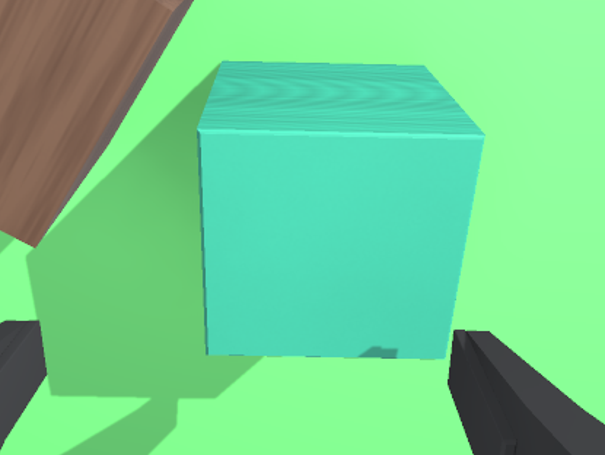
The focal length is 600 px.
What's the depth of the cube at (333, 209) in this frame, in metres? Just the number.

0.121

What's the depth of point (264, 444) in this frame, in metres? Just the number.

0.232

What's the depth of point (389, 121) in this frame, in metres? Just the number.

0.119

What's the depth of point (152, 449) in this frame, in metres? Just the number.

0.232

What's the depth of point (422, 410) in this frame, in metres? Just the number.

0.225

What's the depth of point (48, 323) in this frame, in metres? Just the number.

0.201

